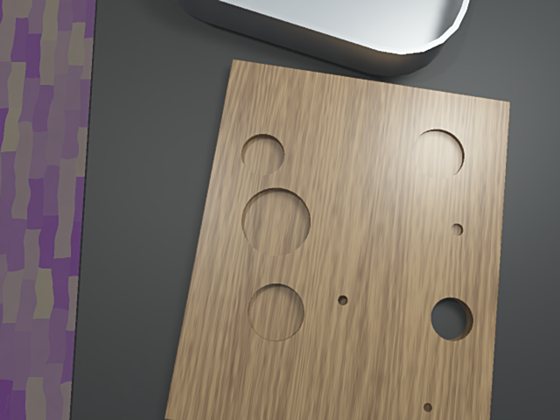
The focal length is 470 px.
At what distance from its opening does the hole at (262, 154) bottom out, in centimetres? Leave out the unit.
0.6
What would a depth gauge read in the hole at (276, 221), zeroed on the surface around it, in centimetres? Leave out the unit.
0.6
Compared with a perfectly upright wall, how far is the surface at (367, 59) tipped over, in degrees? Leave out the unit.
0
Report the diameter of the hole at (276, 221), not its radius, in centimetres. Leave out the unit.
4.1
